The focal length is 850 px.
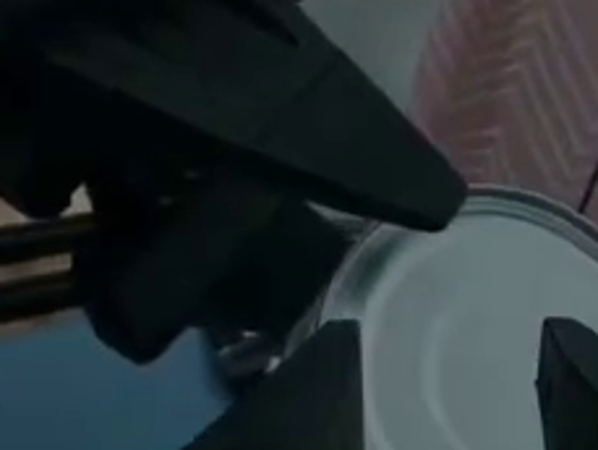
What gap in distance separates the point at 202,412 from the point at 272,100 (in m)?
0.42

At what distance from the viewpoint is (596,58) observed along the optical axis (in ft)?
4.80

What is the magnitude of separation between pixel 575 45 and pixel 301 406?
60.20 inches

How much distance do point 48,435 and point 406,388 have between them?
15.94 inches

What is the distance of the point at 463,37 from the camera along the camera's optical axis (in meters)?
1.62

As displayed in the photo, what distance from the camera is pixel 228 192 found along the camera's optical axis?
0.20 metres

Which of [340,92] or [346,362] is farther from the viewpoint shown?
[340,92]

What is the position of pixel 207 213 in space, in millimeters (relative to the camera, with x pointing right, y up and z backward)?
(-21, 3, -200)

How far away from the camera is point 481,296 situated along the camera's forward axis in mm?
178

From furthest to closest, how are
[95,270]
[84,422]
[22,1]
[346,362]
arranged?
1. [84,422]
2. [95,270]
3. [22,1]
4. [346,362]

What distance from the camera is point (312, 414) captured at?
0.252 feet

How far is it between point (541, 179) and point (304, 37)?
1561 mm

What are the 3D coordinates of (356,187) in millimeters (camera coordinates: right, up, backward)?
(10, 7, -145)

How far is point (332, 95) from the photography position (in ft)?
0.49

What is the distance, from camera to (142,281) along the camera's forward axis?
0.651 feet

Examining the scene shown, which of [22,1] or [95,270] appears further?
[95,270]

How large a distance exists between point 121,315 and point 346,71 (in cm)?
9.1

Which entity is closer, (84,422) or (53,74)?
(53,74)

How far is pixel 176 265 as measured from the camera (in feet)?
0.65

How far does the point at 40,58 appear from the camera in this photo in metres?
0.14

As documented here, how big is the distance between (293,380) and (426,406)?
0.08 meters

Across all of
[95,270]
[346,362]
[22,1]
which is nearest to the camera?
[346,362]

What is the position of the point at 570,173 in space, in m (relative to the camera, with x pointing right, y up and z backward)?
(0.523, 0.098, -1.585)
